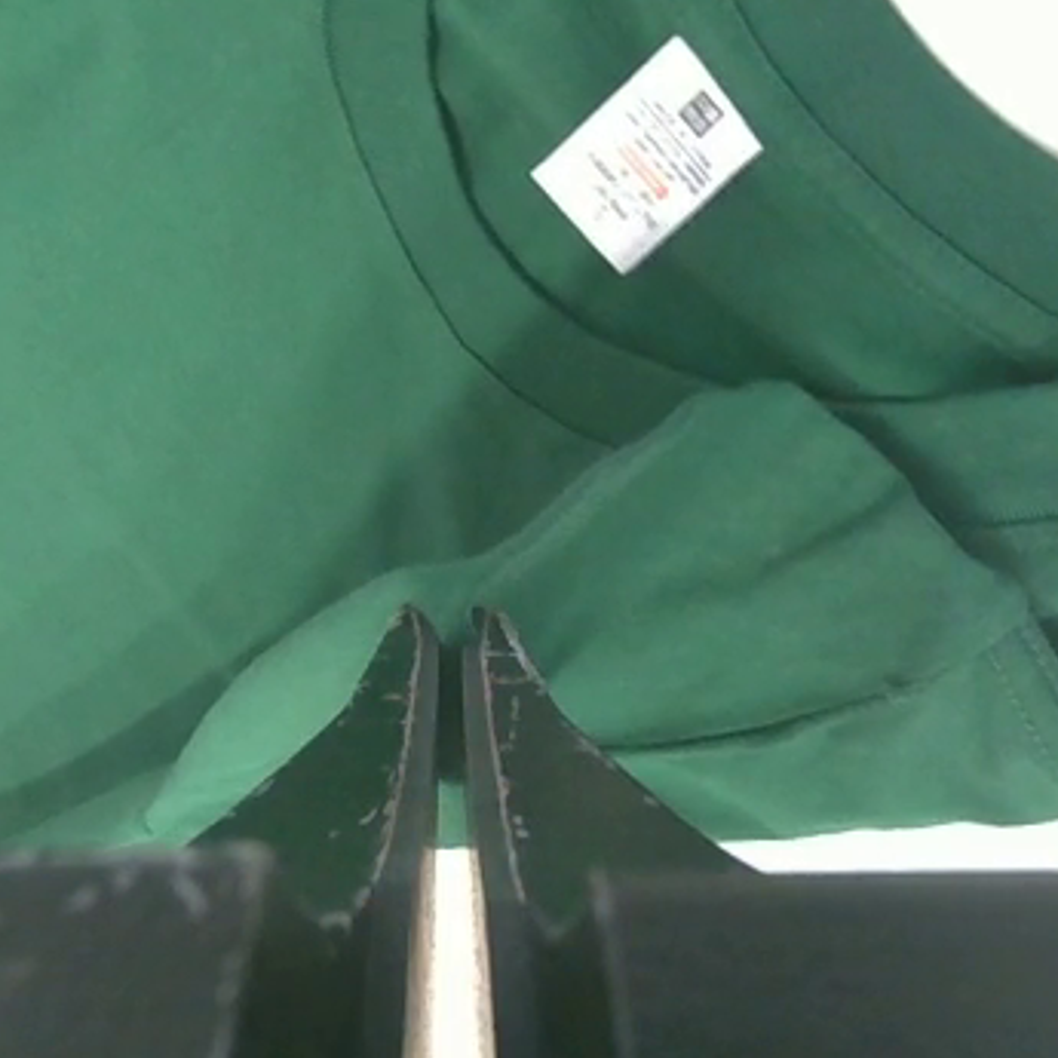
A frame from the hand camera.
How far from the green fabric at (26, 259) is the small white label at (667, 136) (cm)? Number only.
19.9
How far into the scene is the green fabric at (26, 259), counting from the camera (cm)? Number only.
33.1
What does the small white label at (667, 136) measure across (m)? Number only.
0.033
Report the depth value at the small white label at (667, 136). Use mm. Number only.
208
